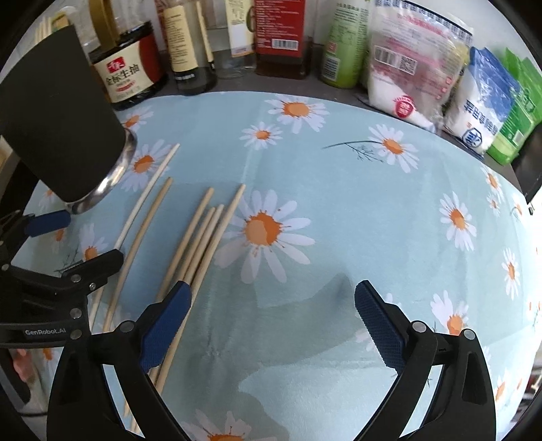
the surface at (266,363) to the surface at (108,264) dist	12.1 centimetres
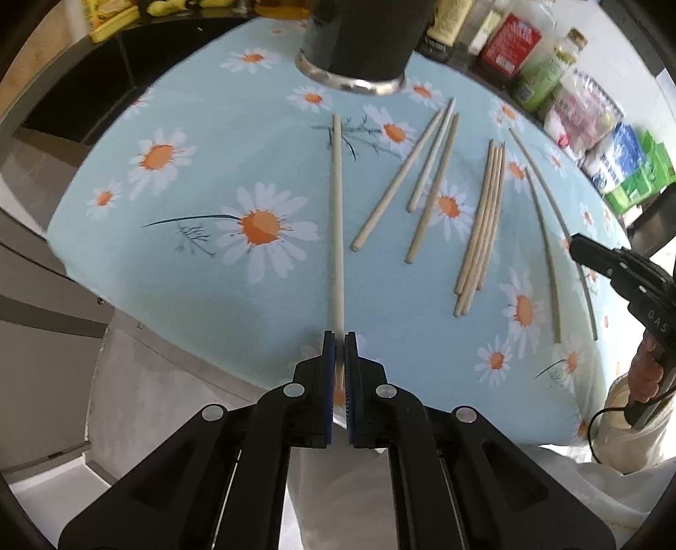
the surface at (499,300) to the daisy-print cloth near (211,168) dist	22.4 centimetres
